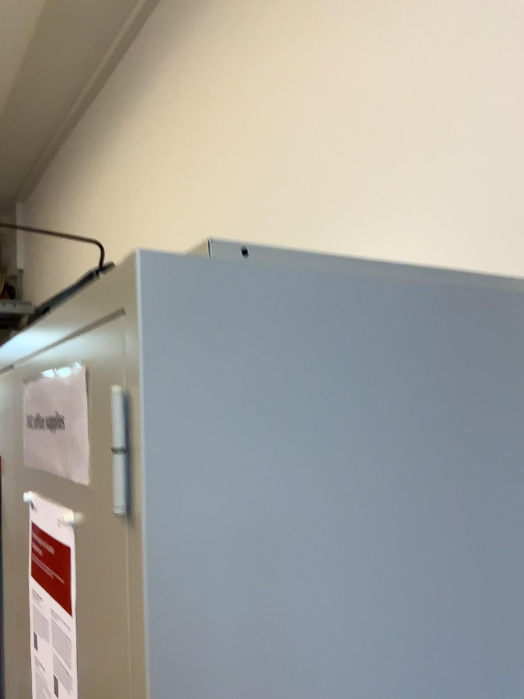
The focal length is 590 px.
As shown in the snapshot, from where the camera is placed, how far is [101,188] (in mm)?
2221

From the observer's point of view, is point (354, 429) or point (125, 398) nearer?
point (125, 398)

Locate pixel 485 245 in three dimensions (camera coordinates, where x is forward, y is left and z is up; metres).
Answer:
(0.79, -0.30, 0.13)

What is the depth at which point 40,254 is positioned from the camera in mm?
2994

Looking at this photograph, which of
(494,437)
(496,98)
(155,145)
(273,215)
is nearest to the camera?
(494,437)

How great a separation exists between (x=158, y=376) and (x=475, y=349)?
0.35m

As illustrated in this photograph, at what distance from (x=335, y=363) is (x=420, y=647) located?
26 cm

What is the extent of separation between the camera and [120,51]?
2.05 m

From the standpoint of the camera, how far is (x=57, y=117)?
2553mm

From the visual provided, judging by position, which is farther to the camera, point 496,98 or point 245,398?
point 496,98

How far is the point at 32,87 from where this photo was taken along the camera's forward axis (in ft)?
7.59

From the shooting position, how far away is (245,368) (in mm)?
458

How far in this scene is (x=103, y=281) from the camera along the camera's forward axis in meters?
0.49

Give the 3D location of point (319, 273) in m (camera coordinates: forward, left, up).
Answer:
(0.51, -0.05, 0.06)

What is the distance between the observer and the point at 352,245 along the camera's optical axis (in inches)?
39.7

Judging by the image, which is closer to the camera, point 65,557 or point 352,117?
point 65,557

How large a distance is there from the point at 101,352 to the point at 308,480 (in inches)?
8.1

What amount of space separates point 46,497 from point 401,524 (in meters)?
0.38

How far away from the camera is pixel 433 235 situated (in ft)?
2.82

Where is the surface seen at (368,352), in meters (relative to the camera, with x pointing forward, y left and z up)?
(0.52, -0.10, -0.01)

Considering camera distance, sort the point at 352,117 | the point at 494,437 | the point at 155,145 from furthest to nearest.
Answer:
1. the point at 155,145
2. the point at 352,117
3. the point at 494,437

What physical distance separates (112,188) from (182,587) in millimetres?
1914

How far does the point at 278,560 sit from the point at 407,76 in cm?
77
